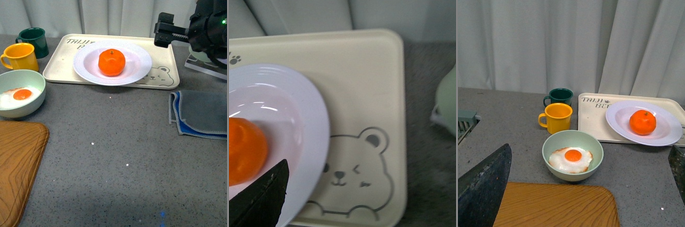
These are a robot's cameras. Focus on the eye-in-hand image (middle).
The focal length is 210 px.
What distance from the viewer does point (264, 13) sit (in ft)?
1.045

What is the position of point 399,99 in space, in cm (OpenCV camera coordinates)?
(7.0, -1.7, 25.1)

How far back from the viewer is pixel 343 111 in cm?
26.0

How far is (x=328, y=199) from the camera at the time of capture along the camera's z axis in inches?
8.36

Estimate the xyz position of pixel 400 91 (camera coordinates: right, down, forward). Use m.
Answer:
(0.073, -0.027, 0.254)

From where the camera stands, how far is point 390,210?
19.4cm

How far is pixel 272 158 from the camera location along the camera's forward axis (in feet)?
0.810

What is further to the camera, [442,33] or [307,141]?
[442,33]

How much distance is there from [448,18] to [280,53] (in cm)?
24.9

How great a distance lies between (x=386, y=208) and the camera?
7.70 inches

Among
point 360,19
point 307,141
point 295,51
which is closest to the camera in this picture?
point 307,141

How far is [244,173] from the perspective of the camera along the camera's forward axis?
0.680 feet

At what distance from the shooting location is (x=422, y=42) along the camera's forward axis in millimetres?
295

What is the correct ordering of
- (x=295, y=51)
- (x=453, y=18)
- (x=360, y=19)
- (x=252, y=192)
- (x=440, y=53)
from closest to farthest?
1. (x=252, y=192)
2. (x=453, y=18)
3. (x=440, y=53)
4. (x=360, y=19)
5. (x=295, y=51)

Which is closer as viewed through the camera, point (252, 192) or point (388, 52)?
point (252, 192)

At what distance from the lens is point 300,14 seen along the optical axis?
0.297 metres

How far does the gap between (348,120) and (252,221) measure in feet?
0.615

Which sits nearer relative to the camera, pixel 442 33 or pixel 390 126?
pixel 390 126

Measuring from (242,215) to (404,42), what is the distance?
0.301 m

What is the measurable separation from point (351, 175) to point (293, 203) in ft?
0.214

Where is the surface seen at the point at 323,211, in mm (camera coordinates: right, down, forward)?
(-19, 100, 208)

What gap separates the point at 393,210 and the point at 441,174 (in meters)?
0.063

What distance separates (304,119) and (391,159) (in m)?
0.106
